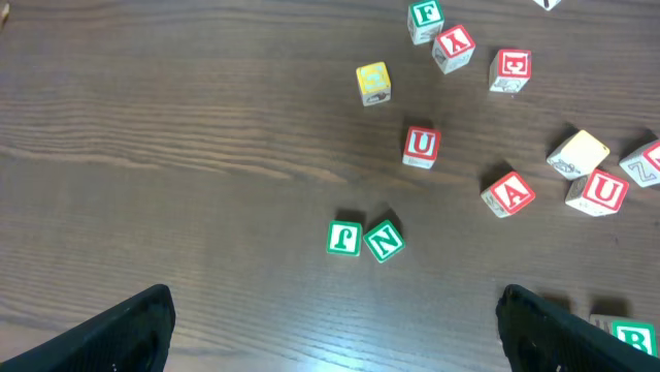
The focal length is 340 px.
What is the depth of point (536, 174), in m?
0.329
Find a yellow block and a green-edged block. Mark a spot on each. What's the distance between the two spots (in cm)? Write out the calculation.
Yellow block: at (372, 72), depth ≈ 34.4 cm
Green-edged block: at (384, 239), depth ≈ 30.9 cm
Offset in the image plane ≈ 16.5 cm
Depth offset = 34.4 − 30.9 = 3.5 cm
Distance = √(offset in the image plane² + depth offset²) = √(16.5² + 3.5²) = 16.9 cm
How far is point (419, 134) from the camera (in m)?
0.323
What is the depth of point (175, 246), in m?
0.370
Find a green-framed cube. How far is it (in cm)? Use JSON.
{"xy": [425, 29], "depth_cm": 35.3}
